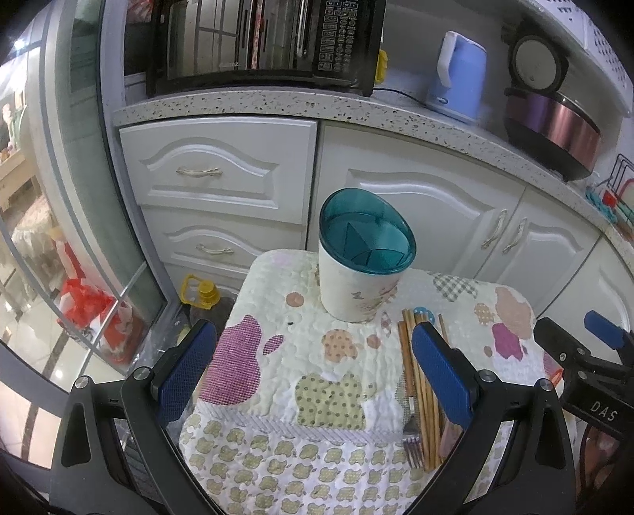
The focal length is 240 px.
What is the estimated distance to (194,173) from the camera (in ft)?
1.385

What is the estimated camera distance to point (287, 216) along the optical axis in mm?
477

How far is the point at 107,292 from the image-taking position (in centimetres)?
49.9

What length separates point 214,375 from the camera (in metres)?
0.249

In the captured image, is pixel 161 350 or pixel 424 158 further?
pixel 161 350

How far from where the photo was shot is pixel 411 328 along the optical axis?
321 mm

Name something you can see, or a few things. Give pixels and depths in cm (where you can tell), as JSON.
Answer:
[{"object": "white flowered utensil holder", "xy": [359, 285], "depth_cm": 26.2}, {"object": "patchwork cloth", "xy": [317, 357], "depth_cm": 28.6}, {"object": "glass door", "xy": [79, 222]}, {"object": "metal fork", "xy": [412, 448], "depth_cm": 19.9}]

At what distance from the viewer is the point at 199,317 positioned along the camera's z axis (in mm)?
572

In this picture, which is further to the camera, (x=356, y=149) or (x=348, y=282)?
(x=356, y=149)

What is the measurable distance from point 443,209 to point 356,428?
41.1cm

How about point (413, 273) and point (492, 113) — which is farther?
point (492, 113)

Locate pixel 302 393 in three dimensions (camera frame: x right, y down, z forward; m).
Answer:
(-0.012, 0.153, 0.247)

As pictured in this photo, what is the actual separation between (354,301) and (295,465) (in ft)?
0.665

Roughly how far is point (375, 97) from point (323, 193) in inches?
9.49

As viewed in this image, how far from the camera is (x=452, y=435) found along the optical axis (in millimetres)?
194

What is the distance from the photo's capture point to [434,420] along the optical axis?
0.222 m

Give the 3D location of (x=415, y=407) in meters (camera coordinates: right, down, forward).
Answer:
(0.124, 0.181, 0.239)

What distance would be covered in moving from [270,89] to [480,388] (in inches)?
17.72
